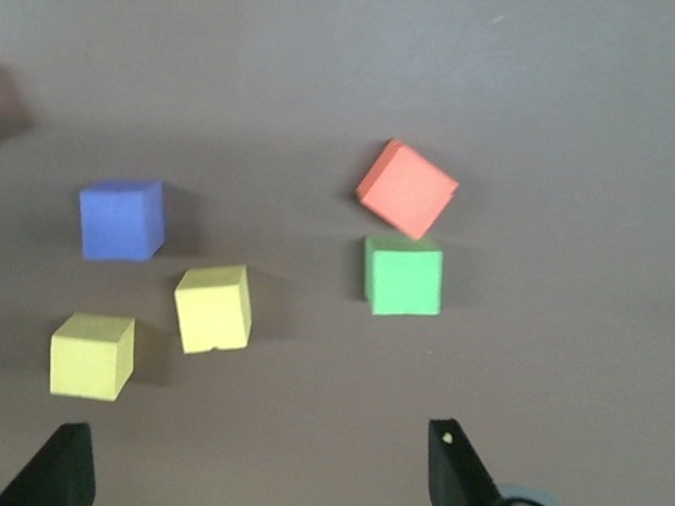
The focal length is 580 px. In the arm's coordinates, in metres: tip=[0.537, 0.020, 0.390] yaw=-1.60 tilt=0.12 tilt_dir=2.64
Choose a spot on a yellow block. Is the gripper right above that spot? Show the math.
Yellow block: pixel (93, 346)
Spot straight below the gripper: (306, 190)
Gap right in the image ≈ -0.198 m
Gap up in the image ≈ -0.138 m
Image right, in the arm's axes = (cos(yaw), sin(yaw)) = (cos(-1.60), sin(-1.60)) = (-0.029, -1.000)
Image up, in the arm's axes = (-sin(yaw), cos(yaw)) = (1.000, -0.029)
Move = gap right * image right + gap up * image up = -0.198 * (-0.029, -1.000) + (-0.138) * (1.000, -0.029) = (-0.132, 0.202) m
New position = tip + move = (0.537, 0.020) + (-0.132, 0.202) = (0.405, 0.222) m
Length of the move = sqrt((-0.132)^2 + 0.202^2) = 0.241 m
Lined up (within 0.02 m)? 0.241 >= 0.02, so no
